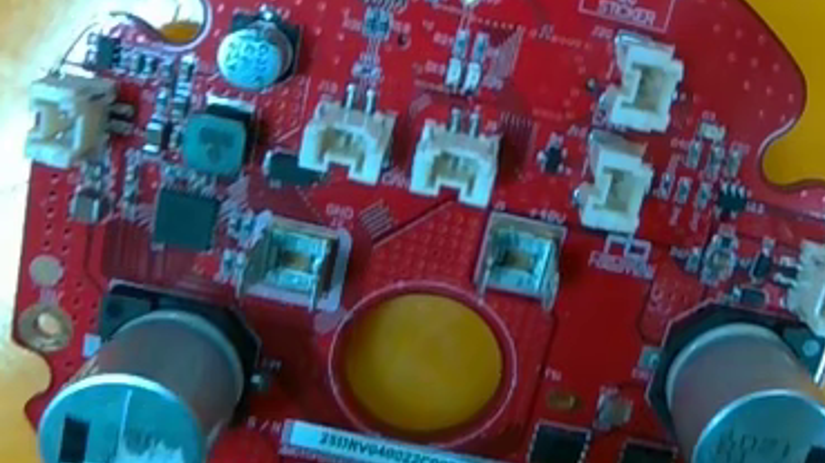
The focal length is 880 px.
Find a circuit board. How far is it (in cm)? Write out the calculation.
Location: (463, 92)
Endpoints: (62, 68), (659, 364)
Apparent span = √((659 - 62)² + (364 - 68)²) = 666 px
Physical span ≈ 6.9 cm
Depth = focal length · physical span / apparent span = 880 · 6.9 / 666 = 9.1 cm
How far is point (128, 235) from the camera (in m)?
0.09
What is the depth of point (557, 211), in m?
0.09
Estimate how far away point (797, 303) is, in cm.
9.4
